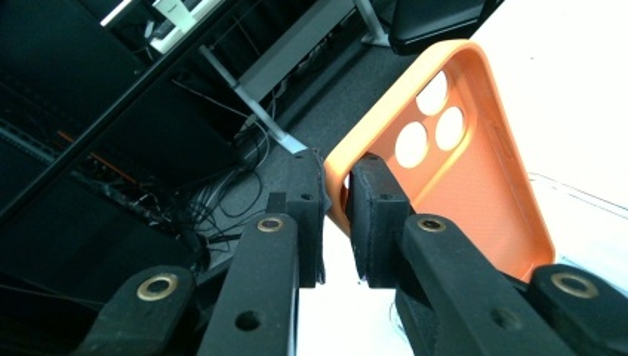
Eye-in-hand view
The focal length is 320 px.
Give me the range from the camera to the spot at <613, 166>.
~200mm

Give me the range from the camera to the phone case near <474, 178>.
~133mm

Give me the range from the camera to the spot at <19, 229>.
~957mm

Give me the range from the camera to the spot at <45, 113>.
~1315mm

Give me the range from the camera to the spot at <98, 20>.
~1111mm

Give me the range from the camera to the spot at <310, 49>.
~1564mm

